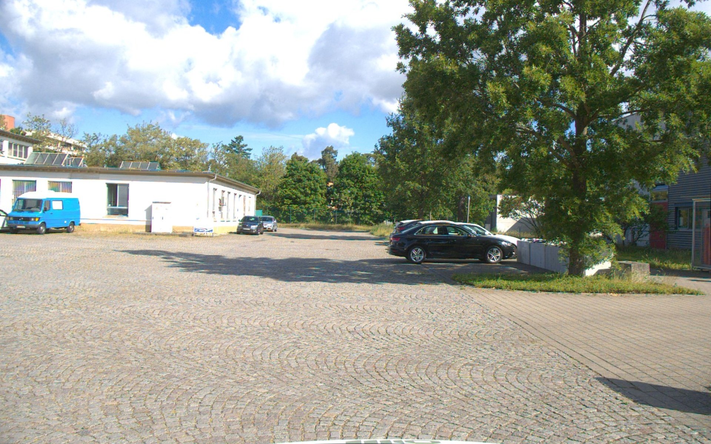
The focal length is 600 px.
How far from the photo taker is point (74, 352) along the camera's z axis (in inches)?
262

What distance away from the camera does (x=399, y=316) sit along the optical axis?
947cm

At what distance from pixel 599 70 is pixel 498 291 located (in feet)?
16.0

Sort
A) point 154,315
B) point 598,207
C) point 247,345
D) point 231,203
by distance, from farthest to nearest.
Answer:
point 231,203, point 598,207, point 154,315, point 247,345

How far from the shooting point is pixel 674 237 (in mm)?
32071

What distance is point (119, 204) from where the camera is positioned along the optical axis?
4162 cm

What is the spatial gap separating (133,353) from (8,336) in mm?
1984

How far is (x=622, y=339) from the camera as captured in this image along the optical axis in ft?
26.1

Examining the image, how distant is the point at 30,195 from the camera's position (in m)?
35.6

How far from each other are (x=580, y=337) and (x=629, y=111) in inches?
314

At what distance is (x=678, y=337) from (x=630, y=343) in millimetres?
936

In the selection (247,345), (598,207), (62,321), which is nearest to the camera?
(247,345)

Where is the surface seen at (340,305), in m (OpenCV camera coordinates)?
(-0.36, 1.45, 10.48)

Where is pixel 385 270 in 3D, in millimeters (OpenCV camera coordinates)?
(763, 1548, 18757)

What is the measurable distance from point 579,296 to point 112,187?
37983 millimetres

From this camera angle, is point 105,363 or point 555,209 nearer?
point 105,363

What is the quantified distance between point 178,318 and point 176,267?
10.7m

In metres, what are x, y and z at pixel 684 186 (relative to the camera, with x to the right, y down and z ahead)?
(16.86, -1.59, 31.17)

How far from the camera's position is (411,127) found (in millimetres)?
40868

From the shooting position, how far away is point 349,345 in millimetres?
7175

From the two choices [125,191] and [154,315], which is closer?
[154,315]

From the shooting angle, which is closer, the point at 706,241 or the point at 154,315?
the point at 154,315

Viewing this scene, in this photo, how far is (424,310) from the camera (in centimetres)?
1008
